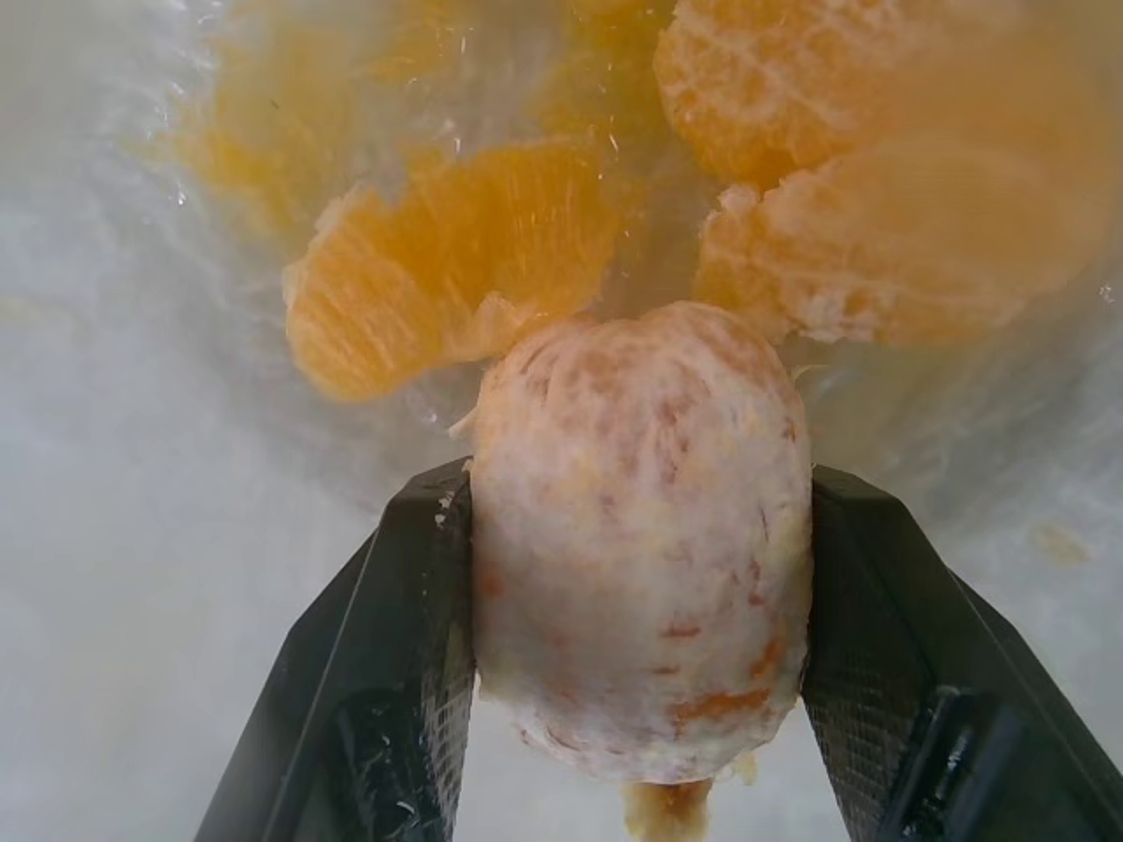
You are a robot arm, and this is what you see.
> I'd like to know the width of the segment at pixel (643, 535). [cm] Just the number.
3.7
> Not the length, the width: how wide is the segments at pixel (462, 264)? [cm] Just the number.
2.3
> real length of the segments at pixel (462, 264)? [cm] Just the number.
4.2
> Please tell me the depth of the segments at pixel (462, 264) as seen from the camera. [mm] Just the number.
81
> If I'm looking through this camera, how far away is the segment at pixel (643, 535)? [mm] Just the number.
68
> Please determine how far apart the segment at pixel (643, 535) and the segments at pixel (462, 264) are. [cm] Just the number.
3.8
